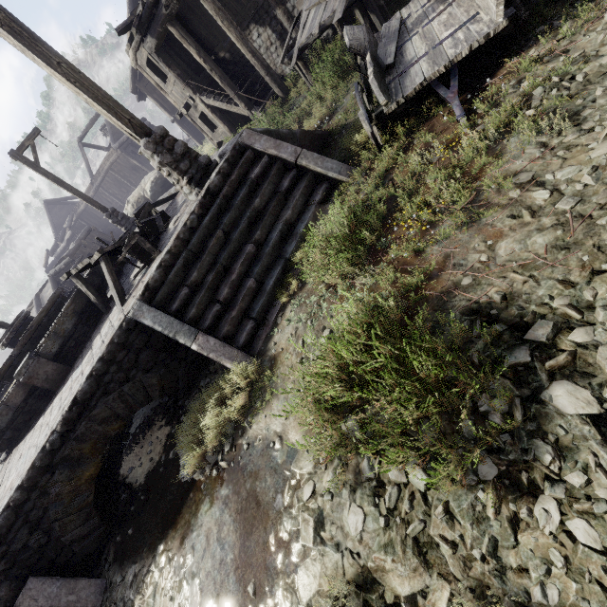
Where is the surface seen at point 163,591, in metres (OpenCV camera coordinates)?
(-1.66, 3.42, 3.61)

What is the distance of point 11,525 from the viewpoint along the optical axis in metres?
4.30

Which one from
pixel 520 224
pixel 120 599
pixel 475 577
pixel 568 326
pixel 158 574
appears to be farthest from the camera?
pixel 120 599

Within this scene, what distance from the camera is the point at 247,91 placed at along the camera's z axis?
50.3ft

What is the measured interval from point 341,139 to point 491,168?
374cm

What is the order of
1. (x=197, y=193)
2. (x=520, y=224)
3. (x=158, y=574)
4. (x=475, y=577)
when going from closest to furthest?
(x=475, y=577) < (x=520, y=224) < (x=158, y=574) < (x=197, y=193)

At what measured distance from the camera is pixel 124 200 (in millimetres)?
31250

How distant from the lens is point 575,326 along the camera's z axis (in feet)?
6.88

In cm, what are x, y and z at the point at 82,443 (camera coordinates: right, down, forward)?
(-341, 217, 470)

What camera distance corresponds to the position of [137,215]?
7.79 metres

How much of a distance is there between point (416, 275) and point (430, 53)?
3393mm

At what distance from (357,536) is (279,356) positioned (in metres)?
2.30

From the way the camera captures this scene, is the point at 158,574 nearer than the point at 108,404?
Yes

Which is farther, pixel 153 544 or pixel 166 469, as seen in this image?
pixel 166 469

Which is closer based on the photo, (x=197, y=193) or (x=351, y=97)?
(x=197, y=193)

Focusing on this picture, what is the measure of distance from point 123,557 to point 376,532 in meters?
4.40

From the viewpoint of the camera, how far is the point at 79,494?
4738 millimetres

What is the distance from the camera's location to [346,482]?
2693 millimetres

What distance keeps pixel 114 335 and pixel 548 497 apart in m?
5.40

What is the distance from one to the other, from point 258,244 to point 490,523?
4.53 m

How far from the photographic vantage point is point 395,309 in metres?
2.97

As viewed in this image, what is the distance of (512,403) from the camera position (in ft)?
6.98

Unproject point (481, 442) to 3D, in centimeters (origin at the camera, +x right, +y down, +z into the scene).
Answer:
(121, 94, 206)
